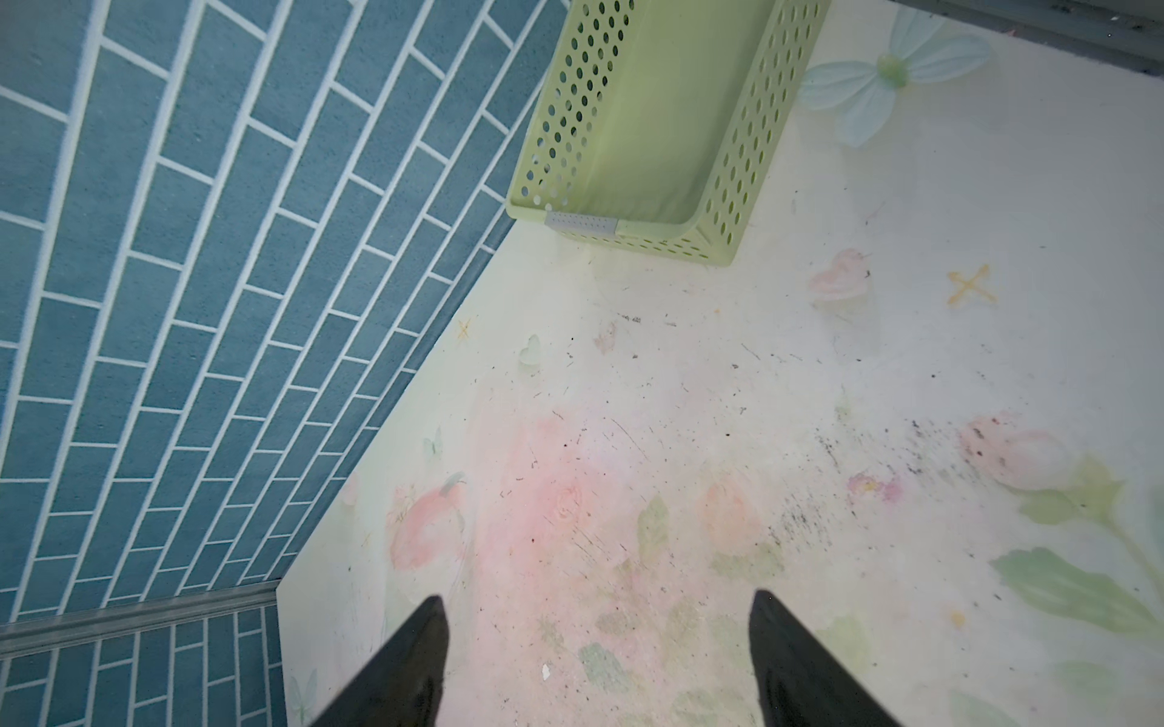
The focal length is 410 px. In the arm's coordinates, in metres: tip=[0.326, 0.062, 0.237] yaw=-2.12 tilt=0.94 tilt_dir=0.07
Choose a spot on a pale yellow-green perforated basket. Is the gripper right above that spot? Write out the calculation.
Pale yellow-green perforated basket: pixel (648, 126)
Going straight down, the gripper lands at: (805, 532)
Error right in the picture ≈ -0.098 m
Error up in the picture ≈ 0.350 m
Picture right, in the arm's axes = (cos(yaw), sin(yaw)) = (cos(-2.12), sin(-2.12)) = (-0.522, -0.853)
Picture up, in the arm's axes = (-sin(yaw), cos(yaw)) = (0.853, -0.522)
Move = error right × picture right + error up × picture up = -0.098 × (-0.522, -0.853) + 0.350 × (0.853, -0.522) = (0.350, -0.099) m
Goal = tip + move = (0.326, 0.062) + (0.350, -0.099) = (0.676, -0.037) m
Length of the move = √(0.350² + (-0.099)²) = 0.364 m
Lined up (within 0.02 m)? 0.364 ≥ 0.02, so no
